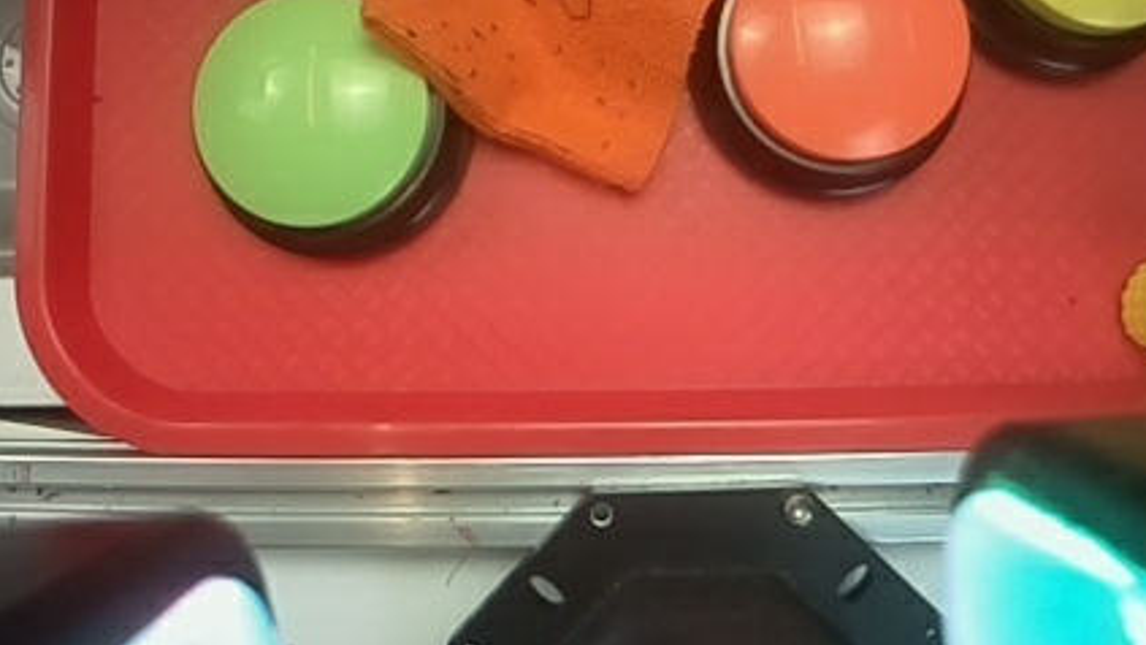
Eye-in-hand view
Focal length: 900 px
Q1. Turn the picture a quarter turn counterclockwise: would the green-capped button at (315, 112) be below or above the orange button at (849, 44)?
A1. Below.

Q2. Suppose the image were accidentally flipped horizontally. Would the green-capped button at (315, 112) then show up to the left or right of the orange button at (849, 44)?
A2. Right.

